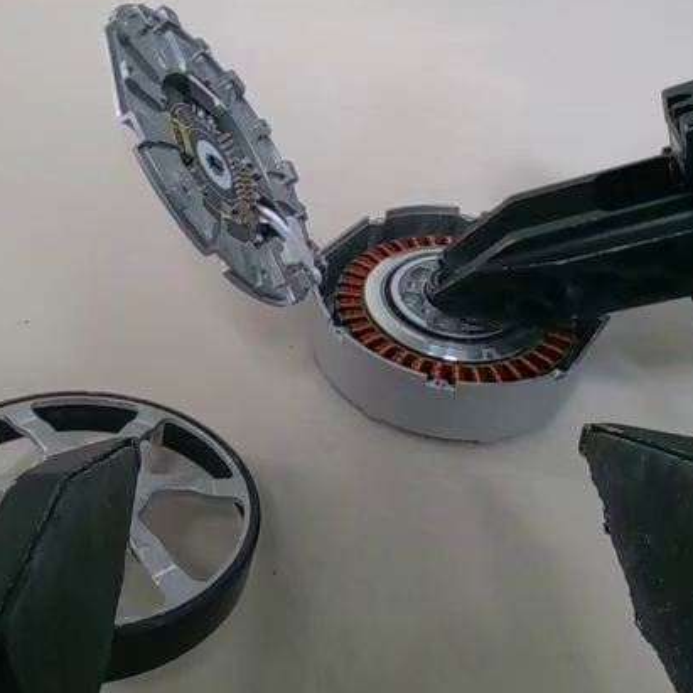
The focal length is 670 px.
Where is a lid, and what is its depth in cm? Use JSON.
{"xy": [206, 152], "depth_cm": 18.2}
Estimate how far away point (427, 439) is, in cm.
19.4
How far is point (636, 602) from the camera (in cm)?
9.2
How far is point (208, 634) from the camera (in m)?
0.140
